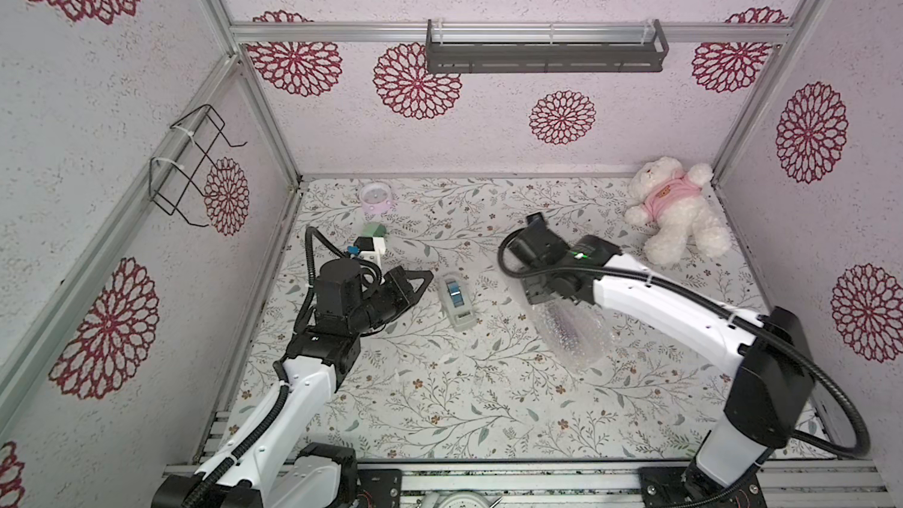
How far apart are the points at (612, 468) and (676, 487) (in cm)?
10.5
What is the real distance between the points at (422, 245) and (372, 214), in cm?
16.6
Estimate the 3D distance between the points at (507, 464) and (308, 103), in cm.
91.4
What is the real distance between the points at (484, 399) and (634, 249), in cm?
50.8
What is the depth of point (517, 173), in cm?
127.2
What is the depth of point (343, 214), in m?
1.159
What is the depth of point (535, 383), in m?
0.877
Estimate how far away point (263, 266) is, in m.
1.110
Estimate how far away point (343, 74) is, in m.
1.042
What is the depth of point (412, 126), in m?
1.159
